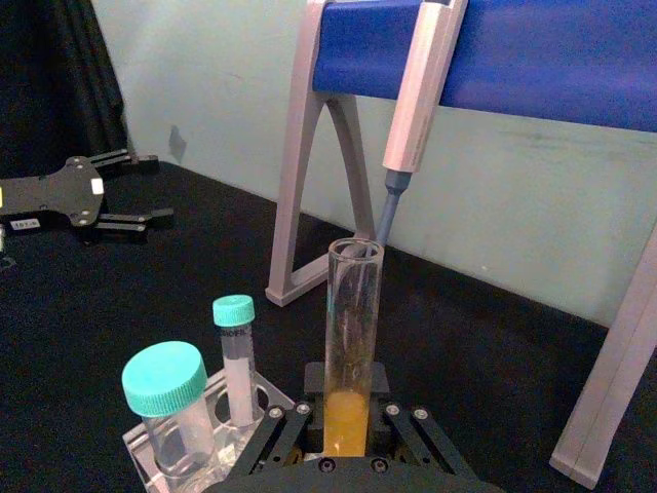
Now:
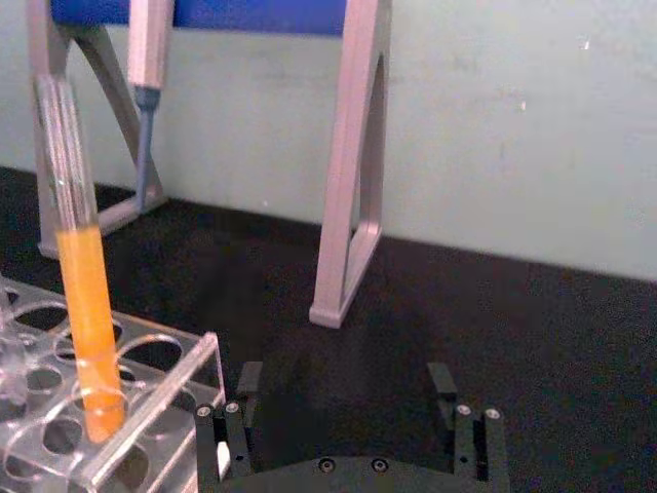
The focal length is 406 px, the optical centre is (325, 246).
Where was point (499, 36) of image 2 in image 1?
out of view
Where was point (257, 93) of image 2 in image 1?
[500, 153]
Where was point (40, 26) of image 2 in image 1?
[301, 95]
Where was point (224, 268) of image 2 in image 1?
[440, 353]
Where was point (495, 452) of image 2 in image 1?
on the gripper
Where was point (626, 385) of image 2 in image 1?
out of view
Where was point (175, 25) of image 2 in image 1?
[440, 104]
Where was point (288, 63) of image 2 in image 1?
[550, 122]
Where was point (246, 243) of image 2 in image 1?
[464, 322]
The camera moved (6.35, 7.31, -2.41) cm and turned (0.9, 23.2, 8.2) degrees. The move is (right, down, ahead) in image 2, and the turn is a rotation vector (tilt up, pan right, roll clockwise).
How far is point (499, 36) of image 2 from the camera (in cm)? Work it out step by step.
Same point in image 1: out of view, so can't triangulate
Estimated depth ≈ 34.8 cm
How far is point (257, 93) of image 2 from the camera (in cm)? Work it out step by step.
Same point in image 1: (500, 153)
Lens distortion: small
Corrected for the turn = (500, 153) rotated by (-0.9, -23.2, -8.2) degrees = (313, 156)
Shift in y = 156 - 93 = 63 px
Pixels from centre = 156 - 246 = -90 px
Depth = (focal length × move down - pixels from centre × move ahead) / shift = (406 × 7.31 - (-90) × (-2.41)) / 63 = (2967.86 - 216.9) / 63 = 2750.96 / 63 = 43.7 cm
